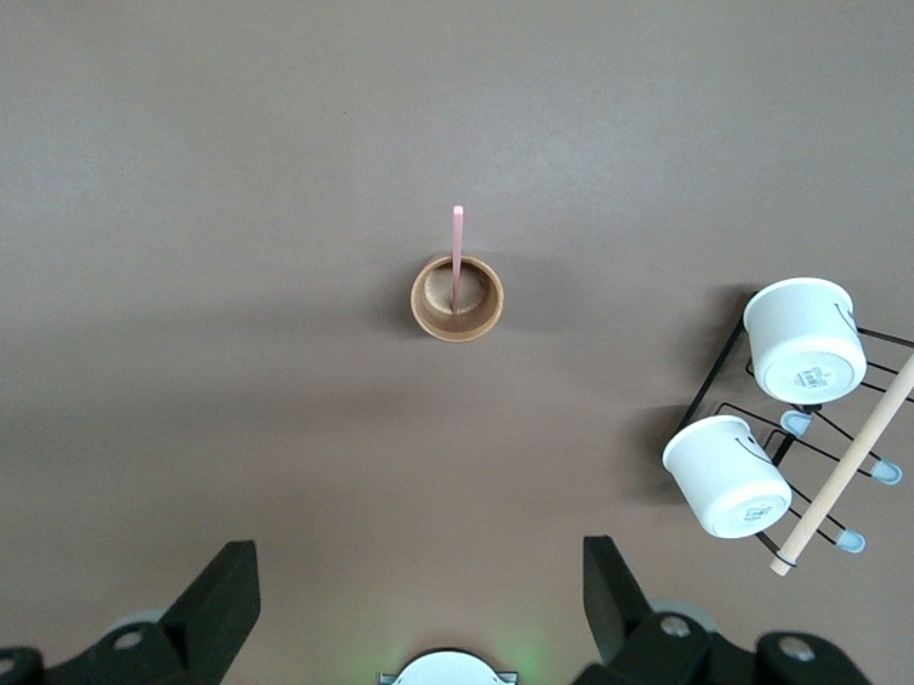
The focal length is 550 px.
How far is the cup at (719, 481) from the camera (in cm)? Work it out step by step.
Real span ≈ 8.3 cm
Edges: (688, 502), (763, 453)
Span in pixels = √((763 - 688)² + (502 - 453)²) = 90 px
Distance from the camera = focal length · real span / span in pixels = 550 · 8.3 / 90 = 50.7 cm
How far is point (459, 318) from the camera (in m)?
0.57
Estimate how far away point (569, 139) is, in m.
0.58
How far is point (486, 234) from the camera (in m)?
0.60
